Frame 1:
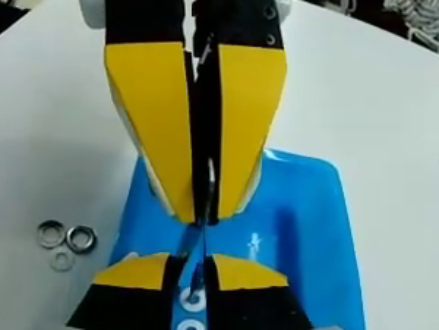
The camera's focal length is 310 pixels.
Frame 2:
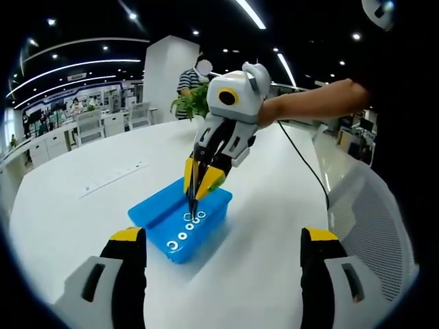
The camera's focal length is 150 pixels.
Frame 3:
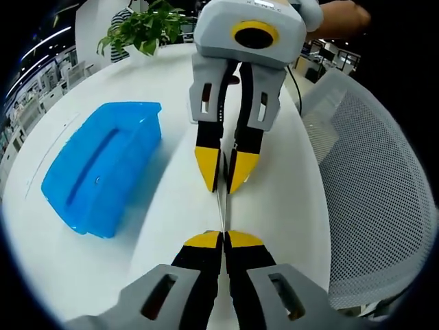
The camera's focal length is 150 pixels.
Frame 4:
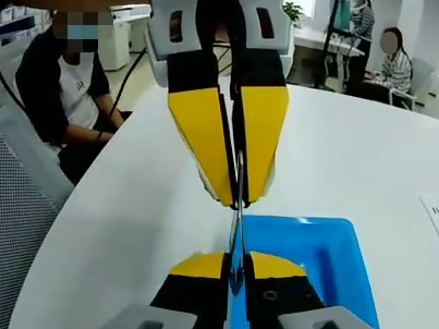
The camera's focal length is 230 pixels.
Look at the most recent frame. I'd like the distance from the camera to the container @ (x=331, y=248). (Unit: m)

0.227

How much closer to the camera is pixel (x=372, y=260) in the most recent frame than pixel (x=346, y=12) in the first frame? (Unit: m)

1.650

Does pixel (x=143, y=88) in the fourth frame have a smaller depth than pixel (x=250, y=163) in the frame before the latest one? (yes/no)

no

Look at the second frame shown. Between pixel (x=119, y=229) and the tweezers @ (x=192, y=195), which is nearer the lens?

tweezers @ (x=192, y=195)

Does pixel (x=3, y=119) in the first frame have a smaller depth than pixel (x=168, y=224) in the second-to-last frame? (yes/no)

no

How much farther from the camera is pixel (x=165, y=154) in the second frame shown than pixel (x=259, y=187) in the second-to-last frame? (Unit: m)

0.395

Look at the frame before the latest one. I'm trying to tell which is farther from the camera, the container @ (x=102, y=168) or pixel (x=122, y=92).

pixel (x=122, y=92)

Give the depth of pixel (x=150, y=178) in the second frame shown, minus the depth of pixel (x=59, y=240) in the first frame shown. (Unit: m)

0.221

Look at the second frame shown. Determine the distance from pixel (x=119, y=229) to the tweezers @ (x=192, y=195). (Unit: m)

0.193

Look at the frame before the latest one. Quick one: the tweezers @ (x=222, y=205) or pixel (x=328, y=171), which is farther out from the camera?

pixel (x=328, y=171)

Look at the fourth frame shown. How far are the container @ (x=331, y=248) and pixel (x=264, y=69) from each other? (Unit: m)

0.219

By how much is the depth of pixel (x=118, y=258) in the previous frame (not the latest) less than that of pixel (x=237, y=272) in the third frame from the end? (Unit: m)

0.087

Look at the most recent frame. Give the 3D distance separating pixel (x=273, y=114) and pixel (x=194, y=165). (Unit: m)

0.267

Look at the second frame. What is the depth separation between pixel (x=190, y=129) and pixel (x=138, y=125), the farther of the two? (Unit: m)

1.408

